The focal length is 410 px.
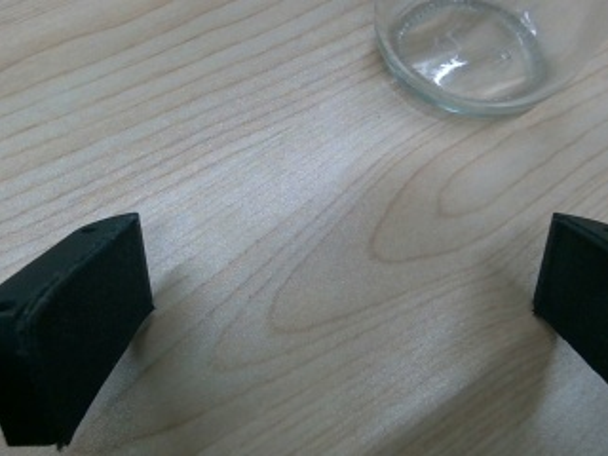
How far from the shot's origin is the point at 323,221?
107 millimetres

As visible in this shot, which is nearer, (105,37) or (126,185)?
(126,185)

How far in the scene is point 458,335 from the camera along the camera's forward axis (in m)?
0.10

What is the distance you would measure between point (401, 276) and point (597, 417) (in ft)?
0.17

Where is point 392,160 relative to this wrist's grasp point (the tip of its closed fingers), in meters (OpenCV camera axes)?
(0.013, -0.021, 0.003)

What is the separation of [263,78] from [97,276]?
0.08 meters

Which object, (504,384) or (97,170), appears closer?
(504,384)

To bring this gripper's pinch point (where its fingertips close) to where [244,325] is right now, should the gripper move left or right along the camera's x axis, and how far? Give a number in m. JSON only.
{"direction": "left", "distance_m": 0.025}

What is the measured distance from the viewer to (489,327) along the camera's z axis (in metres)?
0.10

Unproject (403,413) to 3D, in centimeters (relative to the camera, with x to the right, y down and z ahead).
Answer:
(2.2, 4.0, 8.8)

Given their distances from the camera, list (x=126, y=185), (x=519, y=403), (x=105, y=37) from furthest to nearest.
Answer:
(x=105, y=37), (x=126, y=185), (x=519, y=403)

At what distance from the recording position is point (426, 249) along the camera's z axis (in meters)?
0.10

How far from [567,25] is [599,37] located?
1.1 centimetres

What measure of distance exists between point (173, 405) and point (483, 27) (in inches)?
5.70

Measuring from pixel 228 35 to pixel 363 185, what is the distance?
7.0 cm

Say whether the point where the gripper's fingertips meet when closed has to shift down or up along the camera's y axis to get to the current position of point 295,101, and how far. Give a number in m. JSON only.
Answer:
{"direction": "up", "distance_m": 0.040}

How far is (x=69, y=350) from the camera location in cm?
6.3

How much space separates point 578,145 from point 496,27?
50mm

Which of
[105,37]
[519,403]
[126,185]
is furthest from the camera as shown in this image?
[105,37]

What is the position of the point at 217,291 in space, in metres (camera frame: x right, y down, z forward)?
(-0.021, 0.015, 0.100)

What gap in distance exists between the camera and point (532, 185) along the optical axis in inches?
4.37

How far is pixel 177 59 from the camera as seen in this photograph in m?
0.13

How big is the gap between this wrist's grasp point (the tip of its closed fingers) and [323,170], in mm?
19

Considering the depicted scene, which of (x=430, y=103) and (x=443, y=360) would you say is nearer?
(x=443, y=360)

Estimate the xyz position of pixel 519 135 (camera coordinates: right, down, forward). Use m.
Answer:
(0.062, -0.027, 0.118)

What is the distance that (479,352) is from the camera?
3.66 inches

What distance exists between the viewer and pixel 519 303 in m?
0.10
